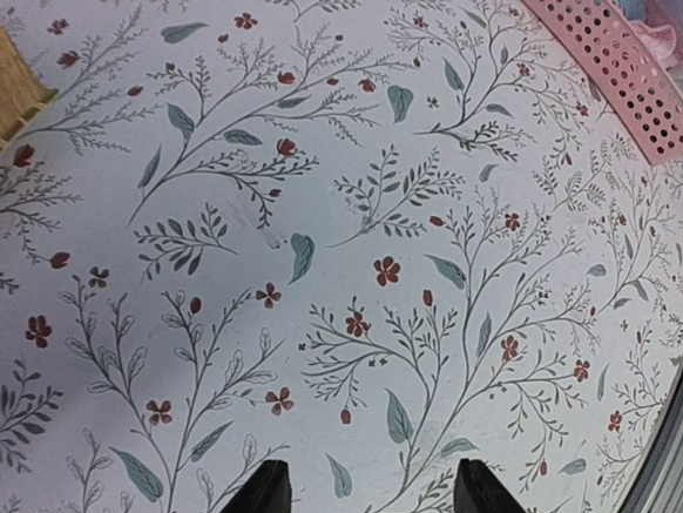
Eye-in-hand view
Where does the pink perforated plastic basket located at 593,28 lie vertically with respect to the gripper's line of approach, according to the wrist camera? Answer in cm. Tell me briefly. Moving 18.1 cm up aligns it.
How far should I advance the hand so its fingertips are level with the pink perforated plastic basket located at 593,28? Answer in cm. Tell me briefly. It's 32.8 cm.
Do you need to move left to be aligned with the pink perforated plastic basket located at 593,28? No
